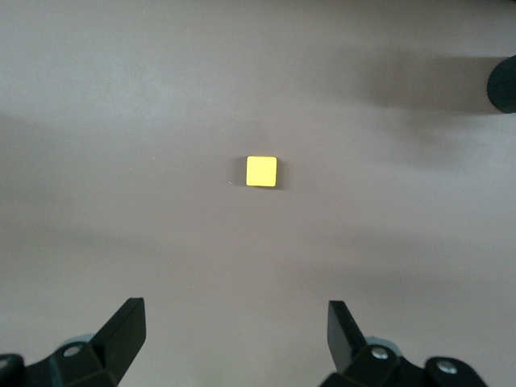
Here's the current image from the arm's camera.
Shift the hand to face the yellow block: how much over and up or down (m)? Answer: right 0.018 metres and up 0.063 metres
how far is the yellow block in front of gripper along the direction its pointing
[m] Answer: 0.373 metres
